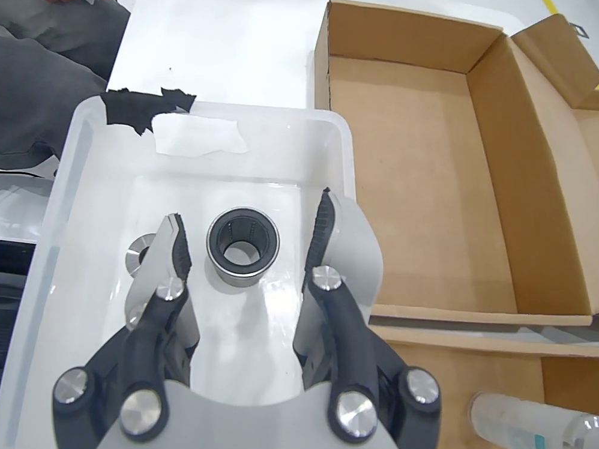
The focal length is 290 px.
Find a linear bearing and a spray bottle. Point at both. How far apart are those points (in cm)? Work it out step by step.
Linear bearing: at (241, 274), depth ≈ 19.5 cm
Spray bottle: at (541, 438), depth ≈ 16.4 cm
Gap across the image ≈ 22.3 cm
Depth gap = 19.5 − 16.4 = 3.1 cm
Total distance = √(gap across the image² + depth gap²) = √(22.3² + 3.1²) = 22.5 cm
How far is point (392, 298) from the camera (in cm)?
26.3
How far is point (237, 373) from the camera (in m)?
0.237
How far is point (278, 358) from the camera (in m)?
0.243
